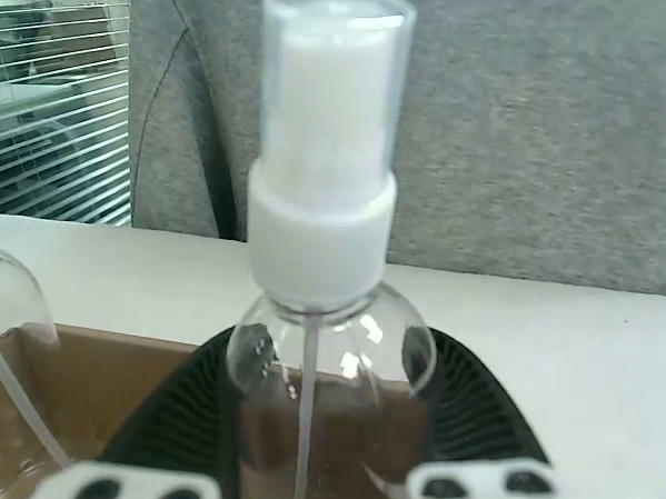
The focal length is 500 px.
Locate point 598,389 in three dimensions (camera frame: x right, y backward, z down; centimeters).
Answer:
(12.7, -23.7, 6.7)

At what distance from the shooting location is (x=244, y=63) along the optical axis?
12.78 inches

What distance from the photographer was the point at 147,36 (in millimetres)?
347

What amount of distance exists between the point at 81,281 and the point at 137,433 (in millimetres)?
268

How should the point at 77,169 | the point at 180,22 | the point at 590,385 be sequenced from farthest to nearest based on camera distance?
the point at 77,169, the point at 180,22, the point at 590,385

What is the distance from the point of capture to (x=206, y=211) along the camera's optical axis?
1.275ft

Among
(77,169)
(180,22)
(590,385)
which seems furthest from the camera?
(77,169)

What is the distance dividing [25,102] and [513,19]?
917 millimetres

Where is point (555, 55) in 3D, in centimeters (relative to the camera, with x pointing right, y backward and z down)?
(11.6, -25.9, -10.1)

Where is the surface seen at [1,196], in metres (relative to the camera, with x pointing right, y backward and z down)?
(-0.571, -0.882, -0.092)

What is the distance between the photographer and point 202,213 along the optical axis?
1.277ft

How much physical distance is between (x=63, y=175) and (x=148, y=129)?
73.0 cm

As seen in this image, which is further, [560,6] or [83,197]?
[83,197]

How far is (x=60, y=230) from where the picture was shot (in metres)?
0.382

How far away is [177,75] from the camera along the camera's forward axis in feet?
1.158

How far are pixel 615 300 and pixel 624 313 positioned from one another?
1.3 centimetres

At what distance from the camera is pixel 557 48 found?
0.257m

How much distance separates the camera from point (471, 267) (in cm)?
33.0

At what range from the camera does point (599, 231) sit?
28.8 cm

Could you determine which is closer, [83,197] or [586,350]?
[586,350]

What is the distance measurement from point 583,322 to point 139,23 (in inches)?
13.38

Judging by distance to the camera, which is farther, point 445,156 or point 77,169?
point 77,169

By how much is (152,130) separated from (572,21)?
28.0 cm
